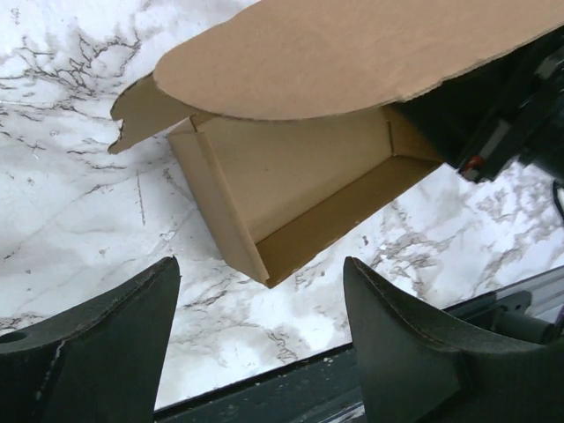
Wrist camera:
- depth excess of the point at (515, 325) over the point at (202, 278): 20.8 centimetres
- depth excess of the point at (441, 248) over the point at (226, 199): 21.7 centimetres
- depth excess of the point at (253, 405) over the point at (521, 398): 24.0 centimetres
- sensor-to-point at (510, 259) distance: 51.0 centimetres
